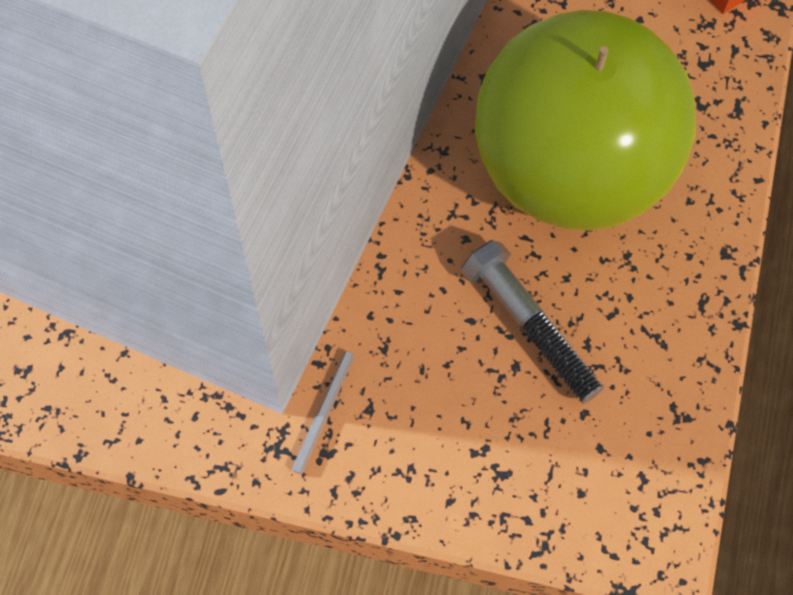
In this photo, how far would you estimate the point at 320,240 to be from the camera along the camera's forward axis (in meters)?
0.403

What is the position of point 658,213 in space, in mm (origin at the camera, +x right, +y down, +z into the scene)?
(95, -30, 481)

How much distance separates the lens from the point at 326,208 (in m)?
0.394

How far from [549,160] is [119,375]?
0.163m

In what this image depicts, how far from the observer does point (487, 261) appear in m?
0.456

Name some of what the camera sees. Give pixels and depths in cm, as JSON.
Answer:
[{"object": "bolt", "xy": [530, 317], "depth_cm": 45.3}]

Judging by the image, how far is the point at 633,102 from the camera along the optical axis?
42.2cm

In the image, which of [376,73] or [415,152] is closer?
[376,73]

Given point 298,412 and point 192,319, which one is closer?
point 192,319

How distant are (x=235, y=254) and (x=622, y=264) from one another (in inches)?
7.33

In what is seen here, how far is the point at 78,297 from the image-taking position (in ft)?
1.406

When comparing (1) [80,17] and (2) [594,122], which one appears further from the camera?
(2) [594,122]

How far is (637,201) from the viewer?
438mm

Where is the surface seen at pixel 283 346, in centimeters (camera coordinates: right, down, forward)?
(-3.5, 1.5, 41.2)

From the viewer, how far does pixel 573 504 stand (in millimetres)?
440

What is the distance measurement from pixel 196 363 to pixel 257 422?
3.0 centimetres

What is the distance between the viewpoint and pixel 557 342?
1.473 ft

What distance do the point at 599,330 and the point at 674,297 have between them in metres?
0.030
